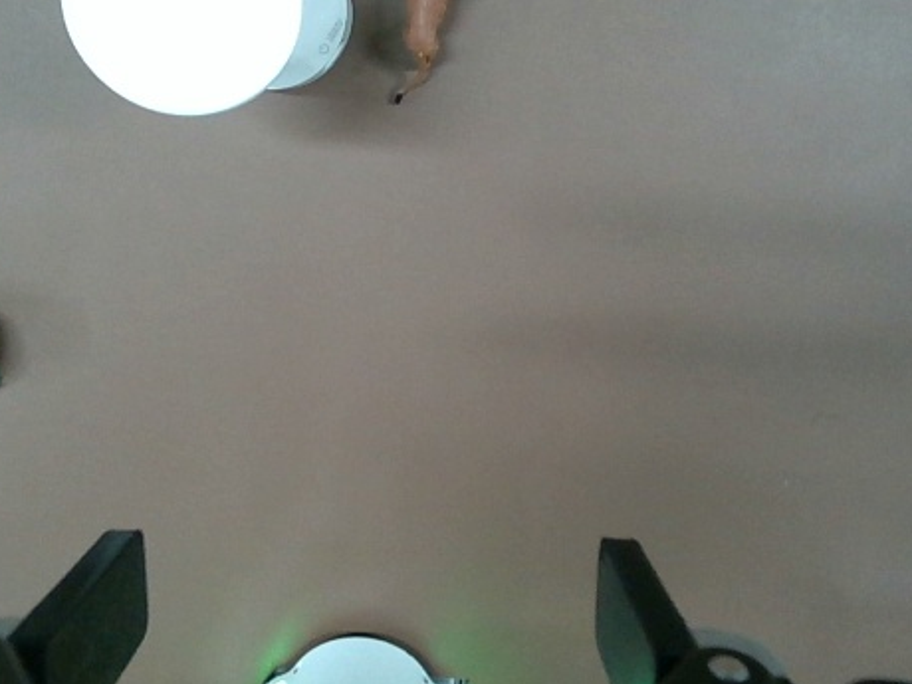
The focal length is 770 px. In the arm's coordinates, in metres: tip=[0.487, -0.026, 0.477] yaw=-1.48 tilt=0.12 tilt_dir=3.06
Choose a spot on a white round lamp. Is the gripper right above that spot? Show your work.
White round lamp: at (201, 4)
Going straight down, the gripper lands at: (419, 248)
Offset right in the image ~ -0.099 m
Offset up in the image ~ 0.159 m
Image right, in the arm's axes = (cos(yaw), sin(yaw)) = (cos(-1.48), sin(-1.48)) = (0.091, -0.996)
Image up, in the arm's axes = (-sin(yaw), cos(yaw)) = (0.996, 0.091)
Move = offset right * image right + offset up * image up = -0.099 * (0.091, -0.996) + 0.159 * (0.996, 0.091) = (0.149, 0.113) m
Target = tip + move = (0.487, -0.026) + (0.149, 0.113) = (0.636, 0.087) m
Length of the move = sqrt(0.149**2 + 0.113**2) = 0.187 m
Lined up (within 0.02 m)? 0.187 >= 0.02, so no
